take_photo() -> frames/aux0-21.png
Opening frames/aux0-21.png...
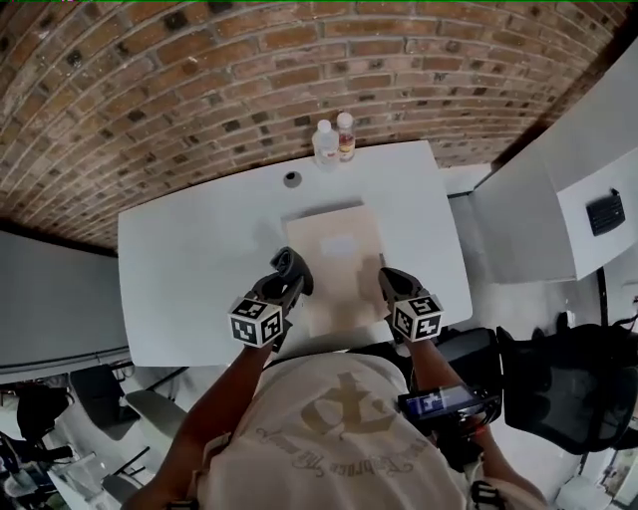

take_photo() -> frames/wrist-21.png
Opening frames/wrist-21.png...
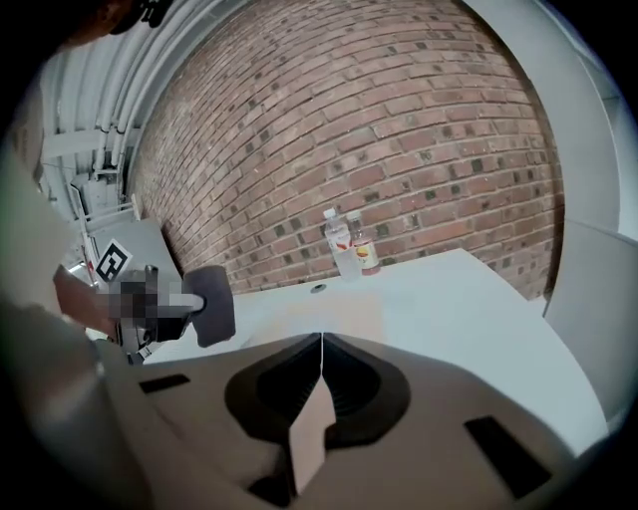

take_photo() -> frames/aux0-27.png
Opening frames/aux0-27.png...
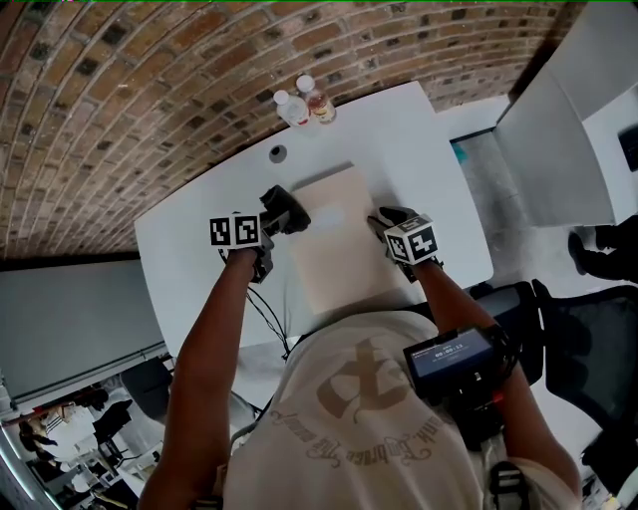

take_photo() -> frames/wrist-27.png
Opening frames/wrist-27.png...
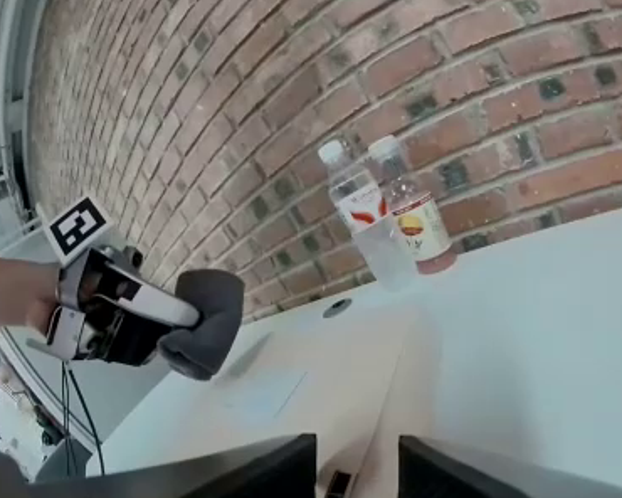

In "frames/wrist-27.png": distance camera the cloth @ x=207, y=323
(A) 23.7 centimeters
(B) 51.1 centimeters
(A) 23.7 centimeters
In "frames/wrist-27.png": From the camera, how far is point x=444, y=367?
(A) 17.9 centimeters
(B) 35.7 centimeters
(A) 17.9 centimeters
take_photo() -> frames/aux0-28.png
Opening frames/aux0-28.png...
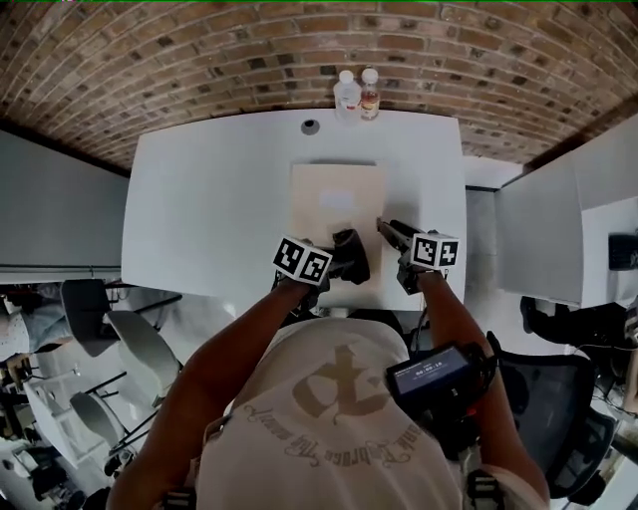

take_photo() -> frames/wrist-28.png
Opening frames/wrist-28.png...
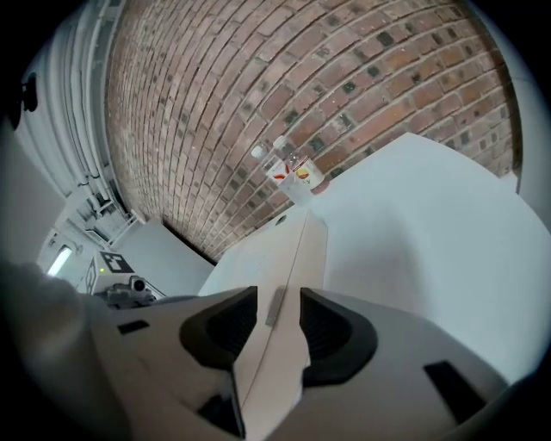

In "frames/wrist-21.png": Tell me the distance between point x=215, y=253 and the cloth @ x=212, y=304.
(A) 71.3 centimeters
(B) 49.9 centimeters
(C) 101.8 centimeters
(A) 71.3 centimeters
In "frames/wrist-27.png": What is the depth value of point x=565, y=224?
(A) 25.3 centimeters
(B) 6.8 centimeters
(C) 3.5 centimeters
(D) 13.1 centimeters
(A) 25.3 centimeters
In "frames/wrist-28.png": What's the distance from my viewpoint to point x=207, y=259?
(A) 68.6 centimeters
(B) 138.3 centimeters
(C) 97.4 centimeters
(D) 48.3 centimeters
(B) 138.3 centimeters
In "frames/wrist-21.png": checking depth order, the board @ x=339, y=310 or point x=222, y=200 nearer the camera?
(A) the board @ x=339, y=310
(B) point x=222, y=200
(A) the board @ x=339, y=310
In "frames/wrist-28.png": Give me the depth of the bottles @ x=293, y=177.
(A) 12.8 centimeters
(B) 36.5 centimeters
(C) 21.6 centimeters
(B) 36.5 centimeters
